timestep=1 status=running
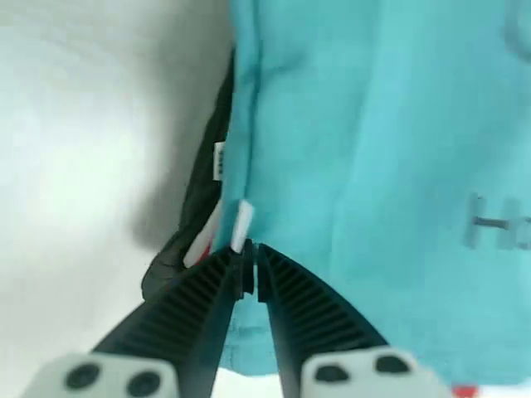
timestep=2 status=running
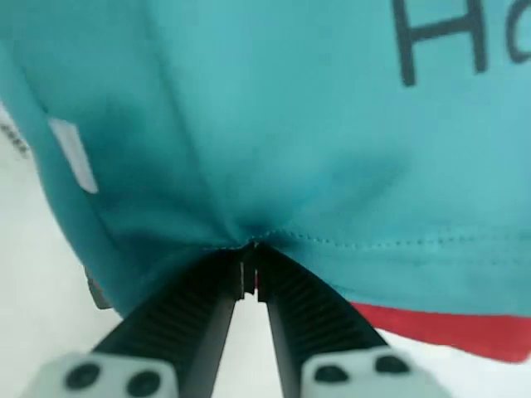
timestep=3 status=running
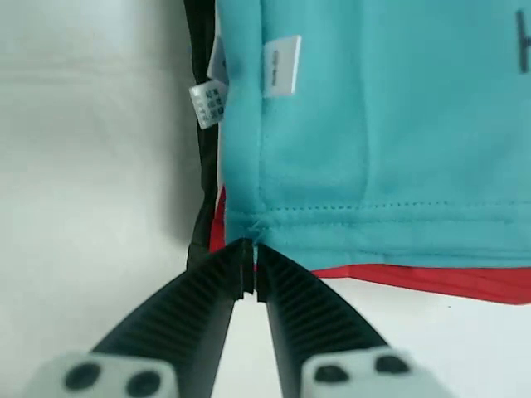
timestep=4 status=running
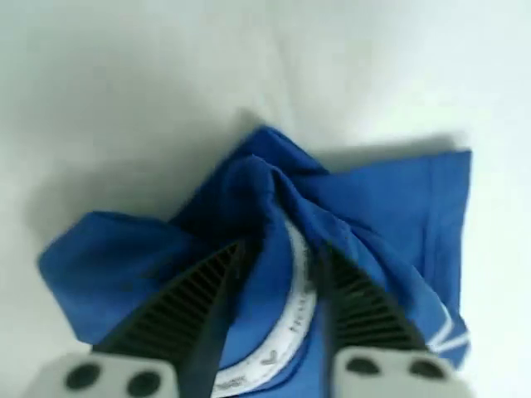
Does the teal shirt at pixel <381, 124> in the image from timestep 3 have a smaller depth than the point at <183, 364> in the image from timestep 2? nope
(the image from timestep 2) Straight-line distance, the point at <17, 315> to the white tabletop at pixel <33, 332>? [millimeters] approximately 13 mm
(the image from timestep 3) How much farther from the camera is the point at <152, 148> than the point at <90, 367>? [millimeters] approximately 104 mm
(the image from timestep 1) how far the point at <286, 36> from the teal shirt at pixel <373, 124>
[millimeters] approximately 51 mm
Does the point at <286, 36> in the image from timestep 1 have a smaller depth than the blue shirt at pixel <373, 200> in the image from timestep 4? yep
